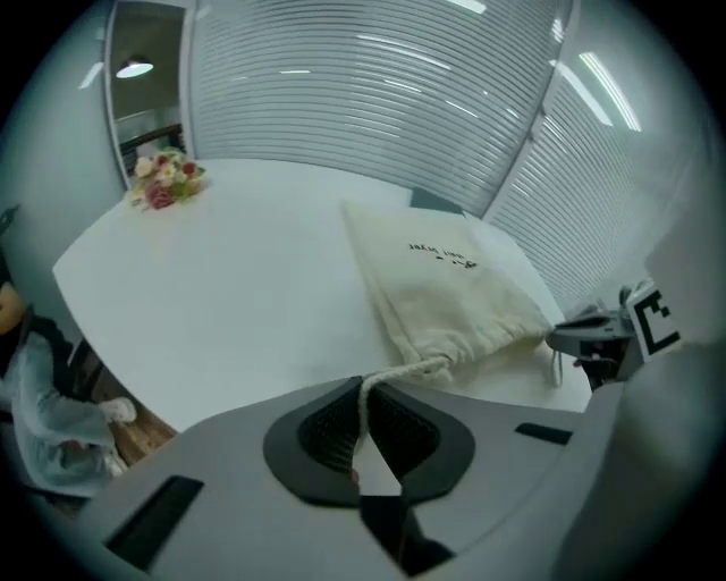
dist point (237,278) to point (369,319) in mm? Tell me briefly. About 136 mm apart.
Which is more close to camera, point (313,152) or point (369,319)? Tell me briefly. Looks like point (369,319).
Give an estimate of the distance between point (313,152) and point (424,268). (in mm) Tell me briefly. The distance is about 501 mm.
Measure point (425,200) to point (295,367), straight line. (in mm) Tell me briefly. Close to 454 mm.
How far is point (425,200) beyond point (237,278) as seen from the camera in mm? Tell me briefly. The gap is 243 mm.
